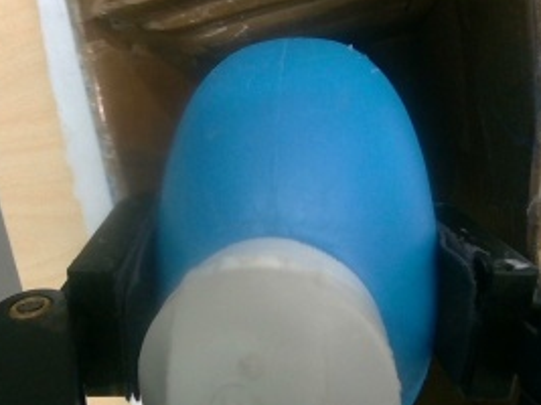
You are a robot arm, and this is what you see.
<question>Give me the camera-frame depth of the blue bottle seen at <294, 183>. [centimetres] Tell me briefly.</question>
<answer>Somewhere near 7.6 cm.</answer>
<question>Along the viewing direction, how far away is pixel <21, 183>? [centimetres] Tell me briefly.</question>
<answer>31.9 cm from the camera.</answer>
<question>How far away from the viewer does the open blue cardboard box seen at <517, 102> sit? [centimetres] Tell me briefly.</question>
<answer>About 10.2 cm.</answer>
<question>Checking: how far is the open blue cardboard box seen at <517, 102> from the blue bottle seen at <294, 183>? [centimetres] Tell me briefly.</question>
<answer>Estimated: 6.0 cm.</answer>
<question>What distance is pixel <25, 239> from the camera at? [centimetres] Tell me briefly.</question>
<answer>Depth: 32.9 cm.</answer>
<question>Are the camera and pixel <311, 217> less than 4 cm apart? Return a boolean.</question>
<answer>False</answer>
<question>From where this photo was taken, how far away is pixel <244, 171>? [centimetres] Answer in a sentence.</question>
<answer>The camera is 7.7 cm from pixel <244, 171>.</answer>
